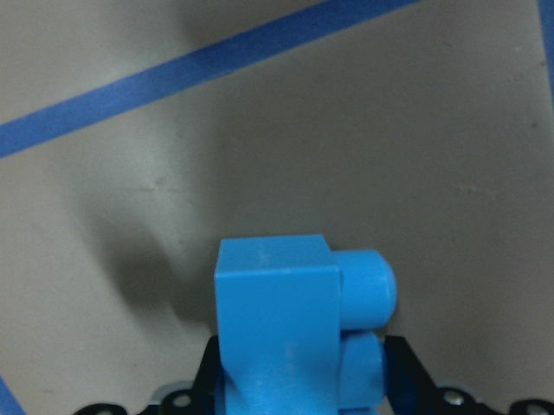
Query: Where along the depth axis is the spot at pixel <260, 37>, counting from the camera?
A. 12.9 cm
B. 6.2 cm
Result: A.
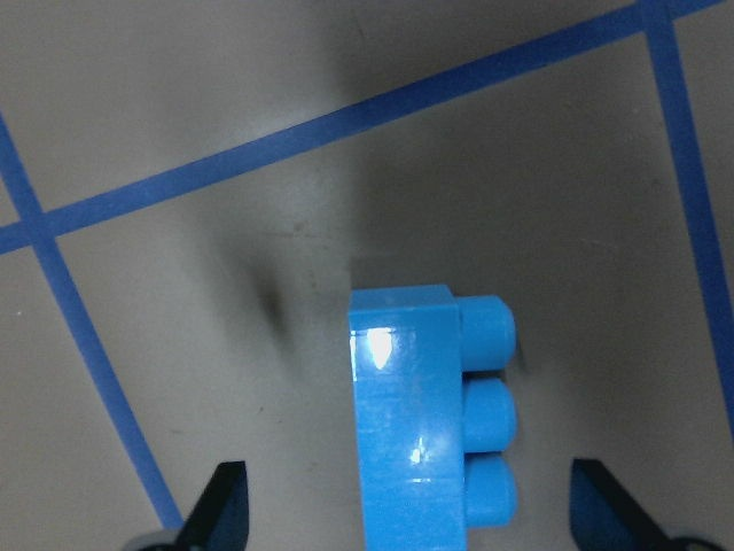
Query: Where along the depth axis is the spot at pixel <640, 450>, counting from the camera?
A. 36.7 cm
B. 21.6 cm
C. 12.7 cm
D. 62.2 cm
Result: B.
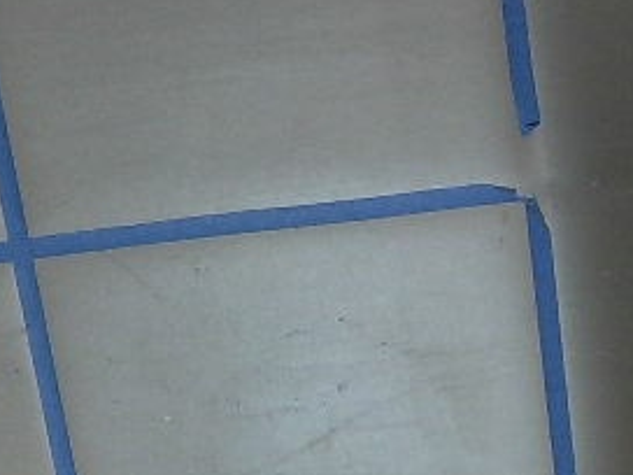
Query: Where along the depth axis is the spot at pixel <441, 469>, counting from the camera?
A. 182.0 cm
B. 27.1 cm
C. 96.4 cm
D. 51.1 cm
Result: D.
